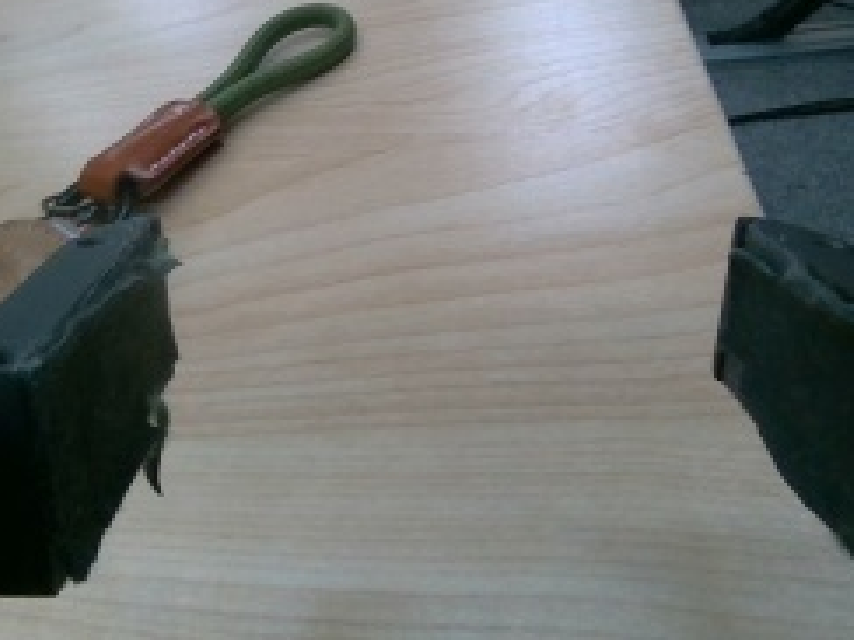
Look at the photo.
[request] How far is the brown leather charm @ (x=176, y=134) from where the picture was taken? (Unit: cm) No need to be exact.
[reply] 21
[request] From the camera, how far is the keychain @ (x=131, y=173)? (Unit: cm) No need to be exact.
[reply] 20
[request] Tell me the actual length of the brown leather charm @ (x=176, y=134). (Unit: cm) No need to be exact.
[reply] 4
